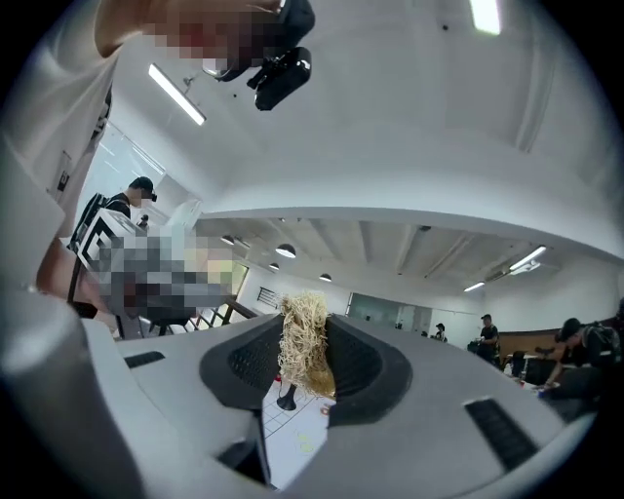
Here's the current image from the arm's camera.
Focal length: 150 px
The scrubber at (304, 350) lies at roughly 9.6 cm from the camera.
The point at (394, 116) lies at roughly 119.4 cm from the camera.
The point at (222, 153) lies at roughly 207.1 cm from the camera.
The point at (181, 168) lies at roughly 165.7 cm from the camera.
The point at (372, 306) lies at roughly 360.3 cm from the camera.
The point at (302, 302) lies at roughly 10.4 cm from the camera.
